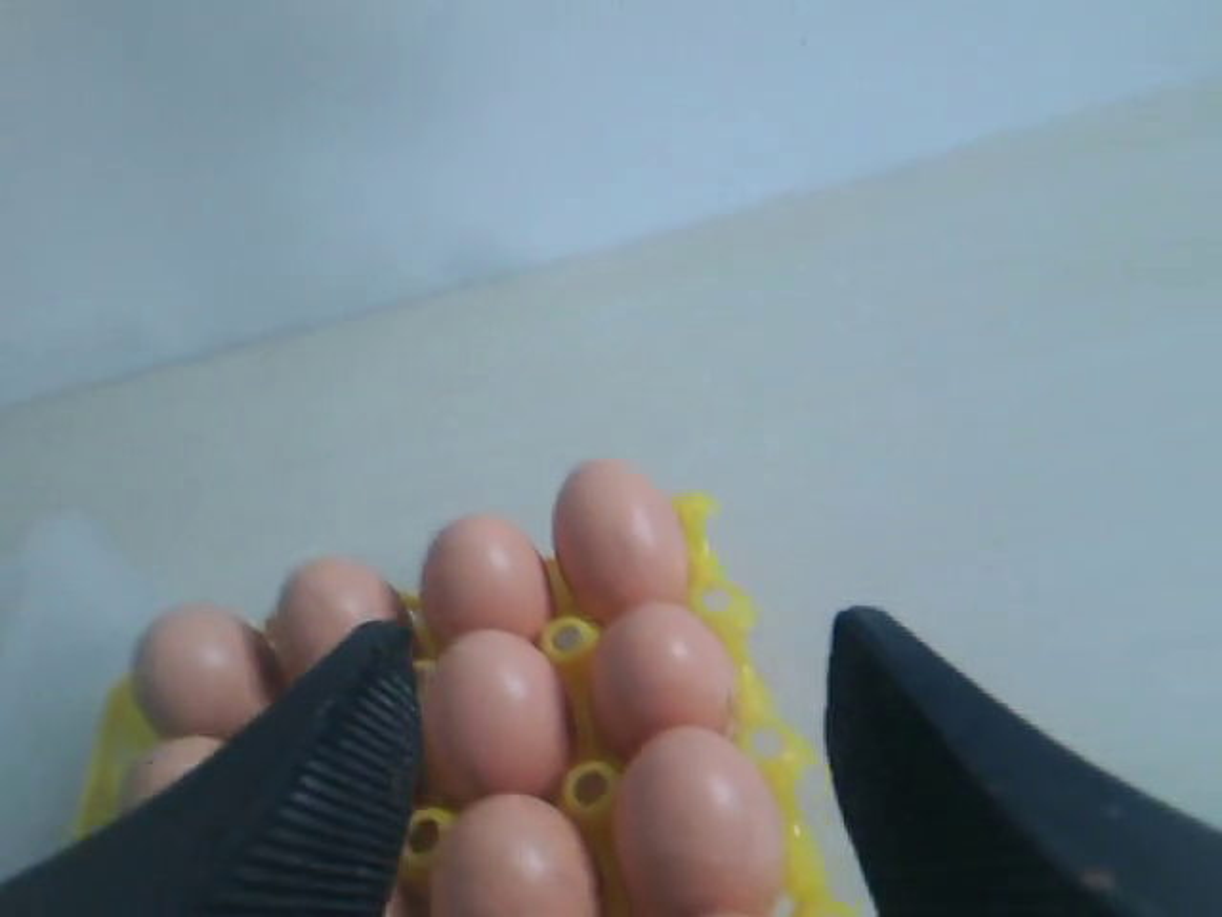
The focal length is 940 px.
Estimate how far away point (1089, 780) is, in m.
0.08
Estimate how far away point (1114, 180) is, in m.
0.45
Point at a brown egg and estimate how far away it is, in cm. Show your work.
Location: (510, 858)
Opposite edges: (440, 855), (587, 855)
Apparent span = 587 - 440 = 147 px
Actual span: about 3.6 cm
Depth = focal length * actual span / apparent span = 940 * 3.6 / 147 = 23.0 cm
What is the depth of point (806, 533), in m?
0.35
